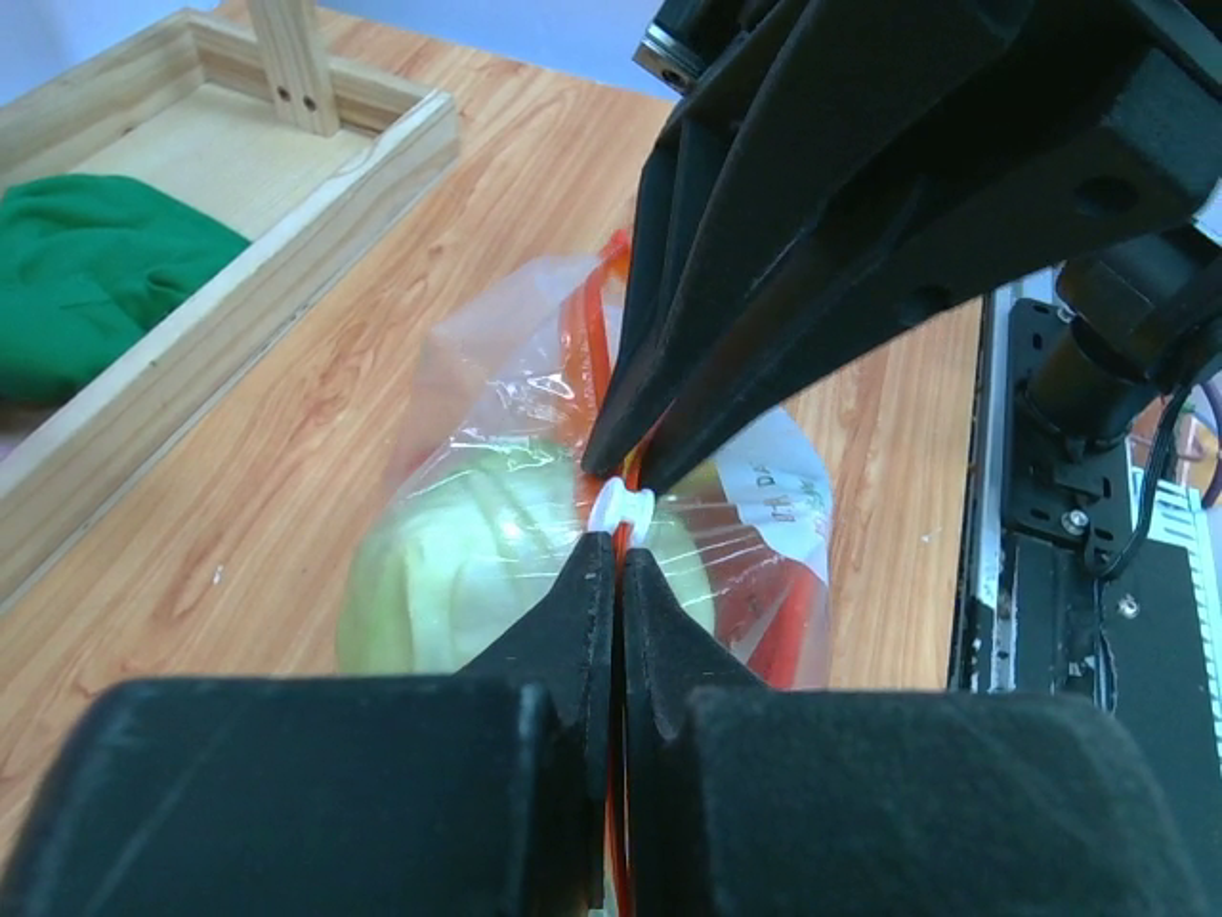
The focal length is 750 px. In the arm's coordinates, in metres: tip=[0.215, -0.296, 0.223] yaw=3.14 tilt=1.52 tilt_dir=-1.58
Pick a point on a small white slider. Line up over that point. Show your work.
Small white slider: at (617, 505)
Where the gripper would land: (619, 558)
Gap right in the picture ≈ -0.001 m
Gap up in the picture ≈ 0.008 m
Picture right, in the arm's axes = (cos(yaw), sin(yaw)) = (cos(3.14), sin(3.14)) = (-1.000, 0.002)
Picture up, in the arm's axes = (-sin(yaw), cos(yaw)) = (-0.002, -1.000)
Move = gap right × picture right + gap up × picture up = -0.001 × (-1.000, 0.002) + 0.008 × (-0.002, -1.000) = (0.001, -0.008) m
Goal = tip + move = (0.215, -0.296) + (0.001, -0.008) = (0.216, -0.304) m
Length of the move = √(0.001² + (-0.008)²) = 0.008 m
Already lined up (within 0.02 m)? 0.008 < 0.02, so yes
